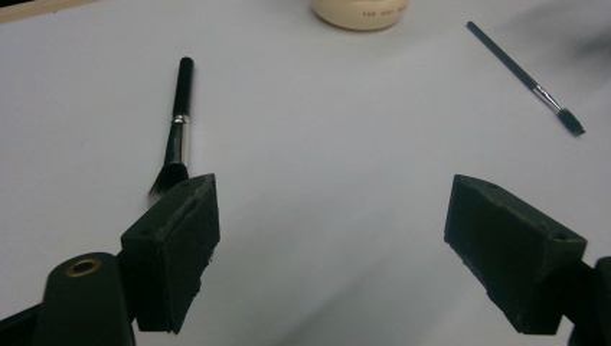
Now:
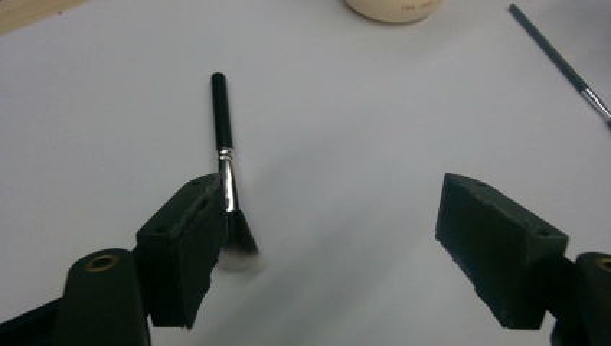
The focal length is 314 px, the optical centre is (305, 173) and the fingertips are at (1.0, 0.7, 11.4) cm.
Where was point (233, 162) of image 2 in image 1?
[186, 127]
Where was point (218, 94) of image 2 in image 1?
[183, 73]
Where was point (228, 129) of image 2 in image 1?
[187, 100]
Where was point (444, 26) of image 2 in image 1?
[406, 35]
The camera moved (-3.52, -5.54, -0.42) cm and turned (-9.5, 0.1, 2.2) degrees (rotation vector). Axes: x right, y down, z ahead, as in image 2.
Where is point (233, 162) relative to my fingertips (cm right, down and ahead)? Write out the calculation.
In image 1: (186, 127)
Lens distortion: small
Corrected for the turn = (186, 127) rotated by (9.5, -0.1, -2.2) degrees = (178, 77)
Shift in y = 77 - 162 = -85 px
Pixels from centre = 77 - 173 = -96 px
Depth = (focal length * move down - pixels from centre * move ahead) / shift = (314 * (-5.54) - (-96) * (-0.42)) / (-85) = (-1739.56 - 40.32) / (-85) = -1779.88 / (-85) = 20.9 cm
Right of the camera = (x - centre x) * depth / focal length = (233 - 305) * 20.9 / 314 = -4.8 cm
Down from the camera = (y - centre y) * depth / focal length = (162 - 173) * 20.9 / 314 = -0.7 cm
Offset = (right, down, depth) - fingertips = (-4.8, -0.7, 20.9) - (1.0, 0.7, 11.4) = (-5.8, -1.4, 9.5) cm
Between the fingers? no
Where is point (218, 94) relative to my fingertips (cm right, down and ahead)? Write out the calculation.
In image 1: (183, 73)
Lens distortion: small
Corrected for the turn = (183, 73) rotated by (9.5, -0.1, -2.2) degrees = (169, 17)
Shift in y = 17 - 94 = -77 px
Pixels from centre = 17 - 173 = -156 px
Depth = (focal length * move down - pixels from centre * move ahead) / shift = (314 * (-5.54) - (-156) * (-0.42)) / (-77) = (-1739.56 - 65.52) / (-77) = -1805.08 / (-77) = 23.4 cm
Right of the camera = (x - centre x) * depth / focal length = (218 - 305) * 23.4 / 314 = -6.5 cm
Down from the camera = (y - centre y) * depth / focal length = (94 - 173) * 23.4 / 314 = -5.9 cm
Offset = (right, down, depth) - fingertips = (-6.5, -5.9, 23.4) - (1.0, 0.7, 11.4) = (-7.5, -6.6, 12.0) cm
Between the fingers? no
